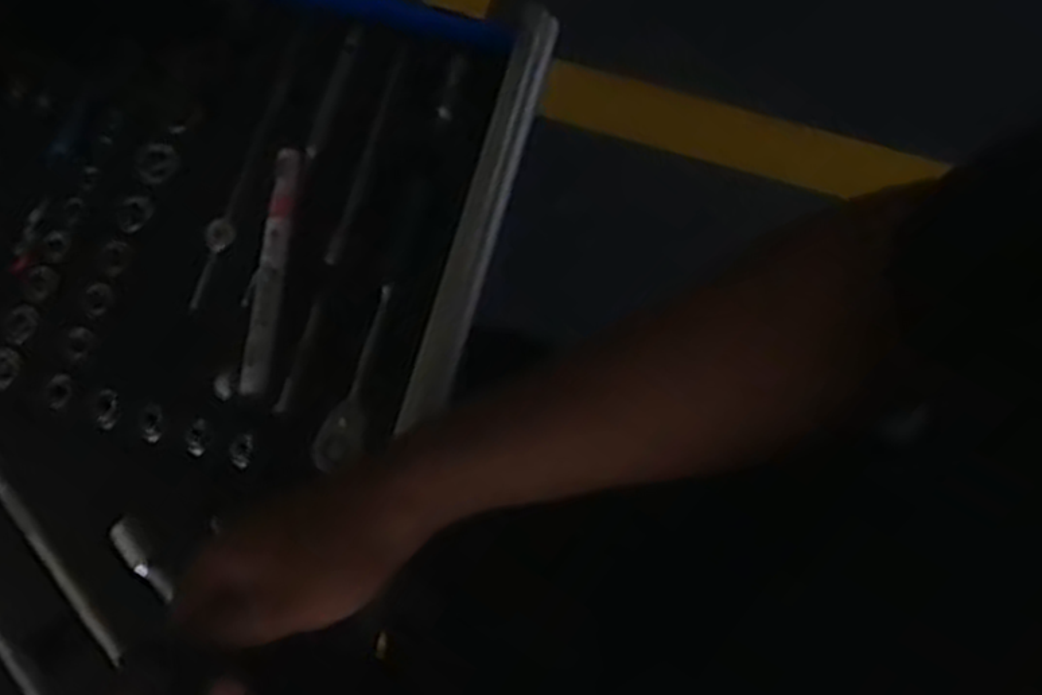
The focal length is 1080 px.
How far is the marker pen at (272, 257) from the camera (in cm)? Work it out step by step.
Edge pixels: (288, 147), (252, 397)
Physical size across the line of sight ≈ 13.9 cm
Size in pixels = √((288 − 252)² + (397 − 147)²) = 253 px
Depth = focal length × physical size ÷ size in pixels = 1080 × 13.9 ÷ 253 = 59.3 cm
